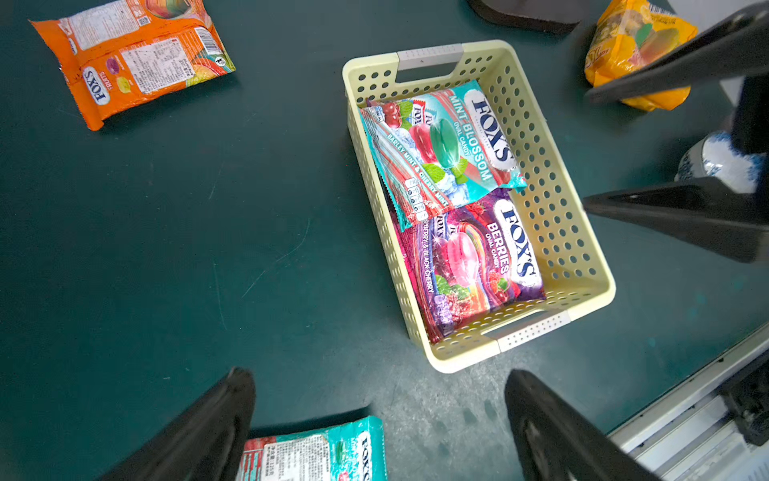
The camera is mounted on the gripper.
(1) Imagine wiping the image blank with a sideways stroke beginning at the left border. Does the pale yellow basket seen at (580, 287) vanish ahead of the centre point?
A: yes B: no
Solution: B: no
(2) Which direction, left or right, must x grow across the image so that the orange packet seen at (134, 51) gets a larger x than the teal packet seen at (340, 453)?
A: left B: right
Solution: A: left
(3) Would a rightward sideways sweep of the gripper, in the camera's view, be the direction that could clip the orange packet seen at (134, 51)?
A: yes B: no
Solution: B: no
